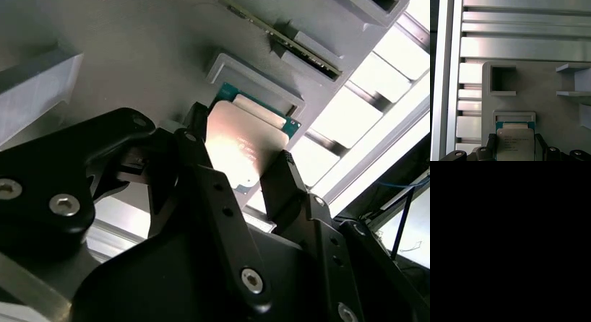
Operator: What's the additional depth of the cpu at column 242, row 134 compared with pixel column 348, row 264?
Robot: Around 5.9cm.
Operator: Of pixel column 229, row 238 and pixel column 18, row 2, which is a longer way from the camera?
Robot: Pixel column 18, row 2.
Operator: From the camera's point of view, which is nearer: pixel column 284, row 152 or pixel column 406, row 190?
Robot: Pixel column 284, row 152.
Operator: Estimate the distance that separates the cpu at column 242, row 134 and pixel column 18, row 2.
Robot: Around 13.7cm.
Operator: So how far is pixel column 406, row 190 from pixel column 229, row 238?
Robot: Around 109.5cm.
